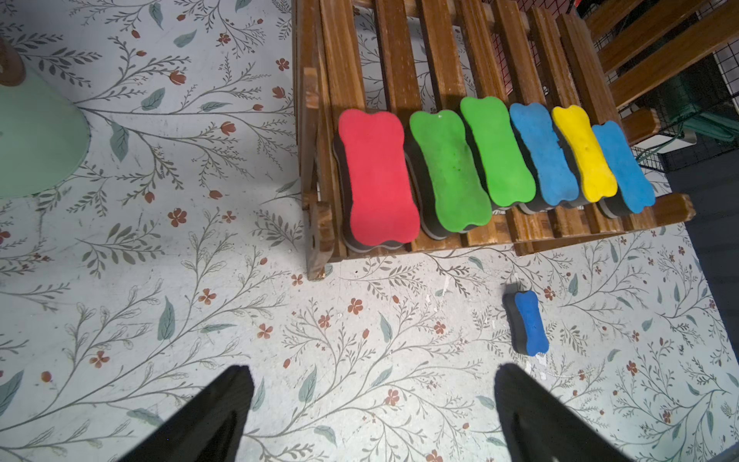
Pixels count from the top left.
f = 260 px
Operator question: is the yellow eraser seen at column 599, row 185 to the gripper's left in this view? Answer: No.
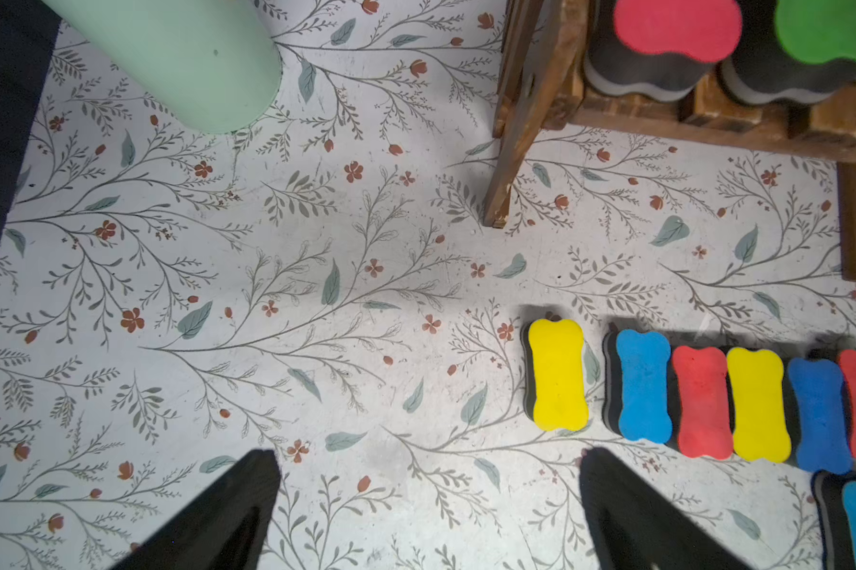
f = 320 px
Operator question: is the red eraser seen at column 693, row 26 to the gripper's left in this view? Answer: No.
